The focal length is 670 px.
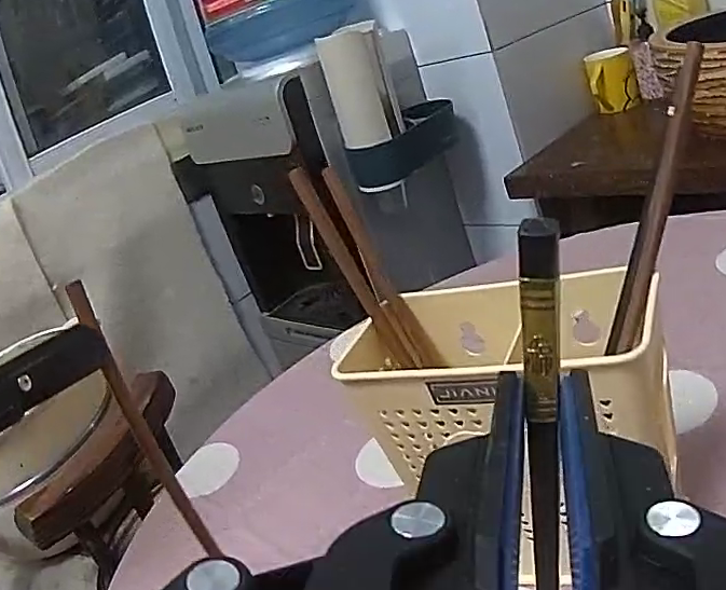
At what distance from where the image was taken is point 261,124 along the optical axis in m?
0.947

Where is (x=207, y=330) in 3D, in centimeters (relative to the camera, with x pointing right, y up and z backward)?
(-29.5, -7.0, -122.7)

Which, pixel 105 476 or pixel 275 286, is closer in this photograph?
pixel 105 476

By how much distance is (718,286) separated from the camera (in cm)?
50.0

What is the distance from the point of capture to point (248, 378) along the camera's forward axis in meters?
1.294

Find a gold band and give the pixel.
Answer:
[539, 303]

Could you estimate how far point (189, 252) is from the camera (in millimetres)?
1193

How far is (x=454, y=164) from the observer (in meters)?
1.126

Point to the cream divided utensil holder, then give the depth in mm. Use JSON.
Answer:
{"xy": [410, 389], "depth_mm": 284}

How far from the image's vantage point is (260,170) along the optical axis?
1.021 metres

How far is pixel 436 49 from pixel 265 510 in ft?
2.608

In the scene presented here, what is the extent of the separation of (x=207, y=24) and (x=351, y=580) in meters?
1.065

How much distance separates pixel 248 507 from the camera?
497 millimetres

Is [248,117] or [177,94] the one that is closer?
[248,117]

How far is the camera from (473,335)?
1.105 ft

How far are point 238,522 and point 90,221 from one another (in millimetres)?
744

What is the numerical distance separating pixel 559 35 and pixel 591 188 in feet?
1.178

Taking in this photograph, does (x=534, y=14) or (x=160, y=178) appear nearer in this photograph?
(x=534, y=14)

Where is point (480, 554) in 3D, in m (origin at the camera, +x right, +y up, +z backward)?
(0.013, -0.032, -0.075)
